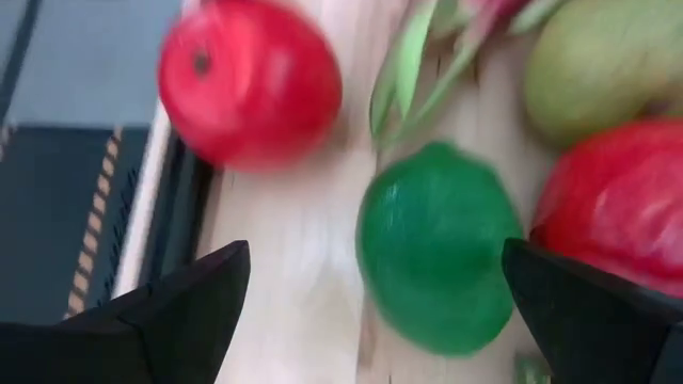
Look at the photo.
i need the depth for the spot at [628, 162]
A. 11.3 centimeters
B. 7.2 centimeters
A.
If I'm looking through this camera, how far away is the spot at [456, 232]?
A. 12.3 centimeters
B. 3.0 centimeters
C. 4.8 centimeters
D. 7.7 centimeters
A.
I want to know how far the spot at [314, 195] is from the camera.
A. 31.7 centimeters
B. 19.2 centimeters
B.
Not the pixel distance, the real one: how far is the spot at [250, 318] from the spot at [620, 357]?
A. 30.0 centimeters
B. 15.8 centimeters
B.
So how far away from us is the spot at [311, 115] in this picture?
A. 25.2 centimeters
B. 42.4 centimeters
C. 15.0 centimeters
C.
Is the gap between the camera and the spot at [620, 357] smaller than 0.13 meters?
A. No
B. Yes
B.
